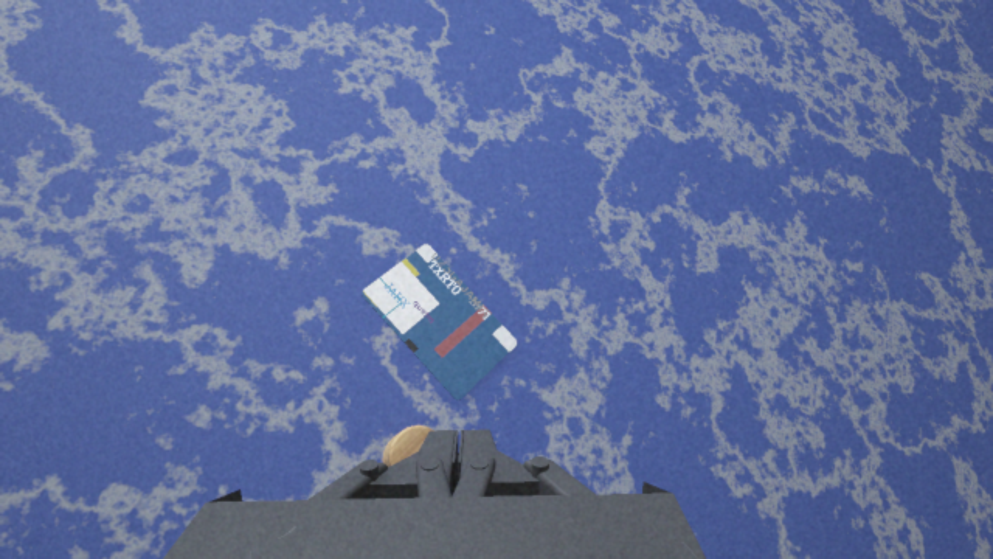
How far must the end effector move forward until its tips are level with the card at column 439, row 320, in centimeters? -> The card at column 439, row 320 is 17.2cm ahead.
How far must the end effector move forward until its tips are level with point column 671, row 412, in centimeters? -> Point column 671, row 412 is 17.9cm ahead.
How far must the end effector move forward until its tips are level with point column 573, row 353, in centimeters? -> Point column 573, row 353 is 18.5cm ahead.
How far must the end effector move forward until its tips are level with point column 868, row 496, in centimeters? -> Point column 868, row 496 is 18.3cm ahead.
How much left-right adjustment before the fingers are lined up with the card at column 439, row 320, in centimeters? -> That's 2.2cm to the left.
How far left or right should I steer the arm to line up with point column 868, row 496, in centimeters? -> Close to 27.2cm to the right.
